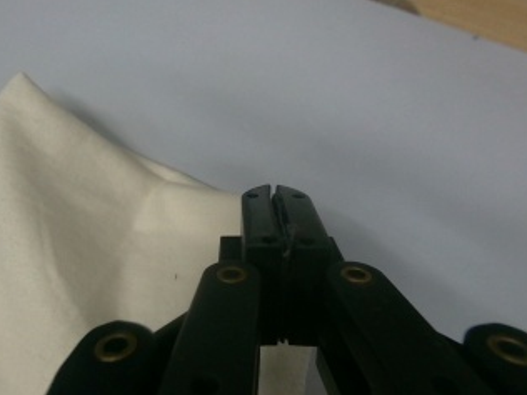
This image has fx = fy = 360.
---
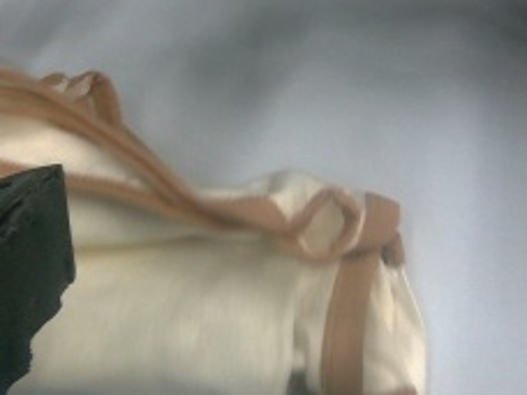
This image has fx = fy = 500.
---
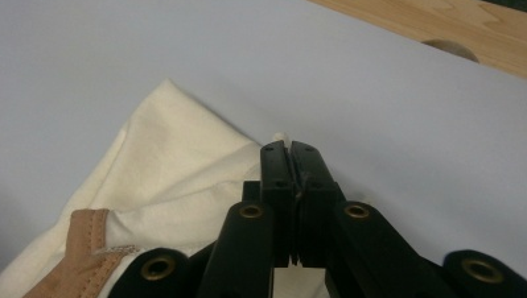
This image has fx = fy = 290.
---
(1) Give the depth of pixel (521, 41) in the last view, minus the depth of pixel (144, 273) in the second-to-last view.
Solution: 54 mm
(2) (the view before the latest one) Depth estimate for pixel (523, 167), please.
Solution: 202 mm
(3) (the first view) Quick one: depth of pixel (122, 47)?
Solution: 170 mm
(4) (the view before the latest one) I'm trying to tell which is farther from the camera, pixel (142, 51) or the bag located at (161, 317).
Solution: Pixel (142, 51)
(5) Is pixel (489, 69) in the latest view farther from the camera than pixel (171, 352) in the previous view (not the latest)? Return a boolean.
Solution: True
